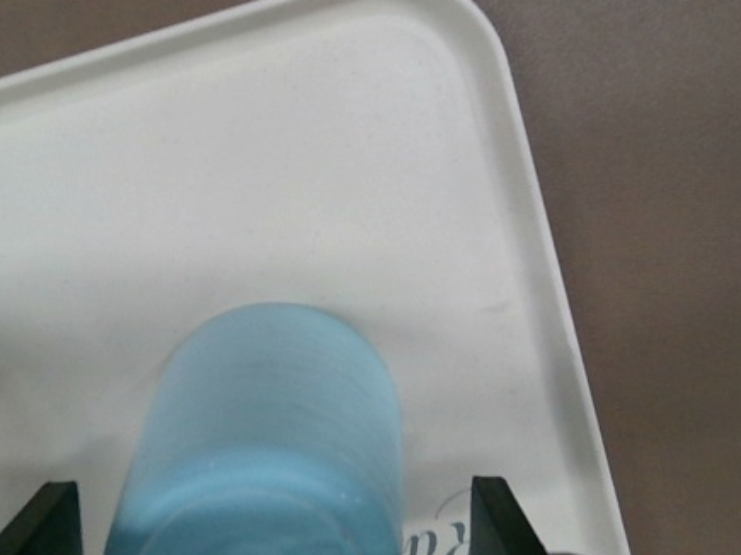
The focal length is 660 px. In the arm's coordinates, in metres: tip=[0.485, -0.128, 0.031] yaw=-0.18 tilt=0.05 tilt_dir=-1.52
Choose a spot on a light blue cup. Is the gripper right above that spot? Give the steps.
Light blue cup: at (256, 532)
Where the gripper would land: (279, 491)
Offset right in the picture ≈ -0.001 m
Offset up in the picture ≈ 0.017 m (measured in the arm's xy plane; from this camera angle, the point appears below the landing spot)
Picture right, in the arm's axes = (cos(yaw), sin(yaw)) = (cos(-0.18), sin(-0.18)) = (0.984, -0.179)
Picture up, in the arm's axes = (-sin(yaw), cos(yaw)) = (0.179, 0.984)
Move = offset right × picture right + offset up × picture up = -0.001 × (0.984, -0.179) + 0.017 × (0.179, 0.984) = (0.002, 0.017) m
Target = tip + move = (0.485, -0.128) + (0.002, 0.017) = (0.487, -0.111) m
Distance to move = √(0.002² + 0.017²) = 0.017 m
Lined up (within 0.02 m)? 0.017 < 0.02, so yes
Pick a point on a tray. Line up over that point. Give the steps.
Tray: at (5, 247)
Where the gripper would land: (279, 491)
Offset right in the picture ≈ -0.080 m
Offset up in the picture ≈ 0.058 m
Picture right, in the arm's axes = (cos(yaw), sin(yaw)) = (cos(-0.18), sin(-0.18)) = (0.984, -0.179)
Picture up, in the arm's axes = (-sin(yaw), cos(yaw)) = (0.179, 0.984)
Move = offset right × picture right + offset up × picture up = -0.080 × (0.984, -0.179) + 0.058 × (0.179, 0.984) = (-0.068, 0.071) m
Target = tip + move = (0.485, -0.128) + (-0.068, 0.071) = (0.417, -0.057) m
Distance to move = √((-0.068)² + 0.071²) = 0.098 m
Lined up before moving (within 0.02 m)? 0.098 ≥ 0.02, so no
